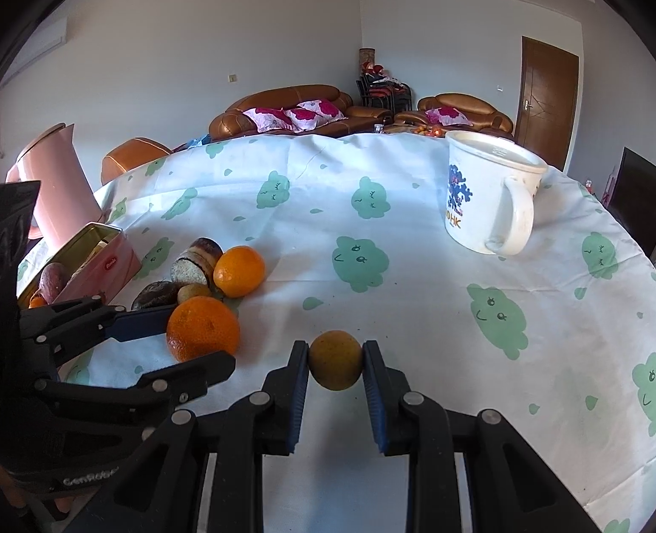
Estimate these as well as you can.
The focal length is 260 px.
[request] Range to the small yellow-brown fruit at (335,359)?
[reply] 10.3 centimeters.
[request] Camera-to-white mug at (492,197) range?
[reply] 17.2 centimeters.
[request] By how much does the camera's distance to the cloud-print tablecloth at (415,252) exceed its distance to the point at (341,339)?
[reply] 10.5 centimeters.
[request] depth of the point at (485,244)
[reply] 20.3 centimeters.
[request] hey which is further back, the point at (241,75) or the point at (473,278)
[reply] The point at (241,75).
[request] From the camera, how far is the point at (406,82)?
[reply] 321.0 centimeters.
